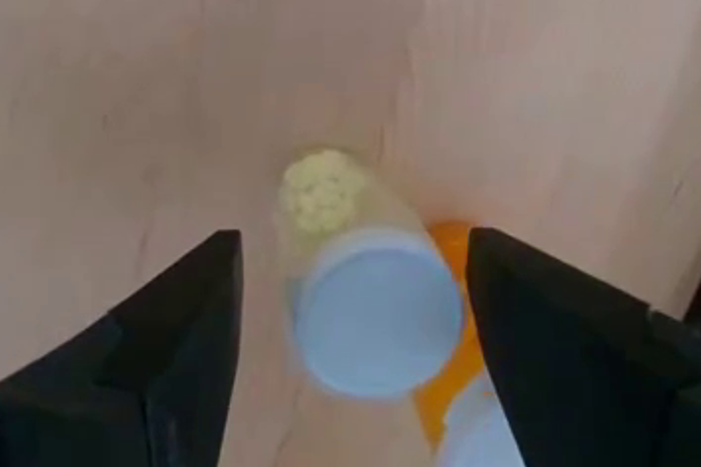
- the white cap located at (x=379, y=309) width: 3 centimetres
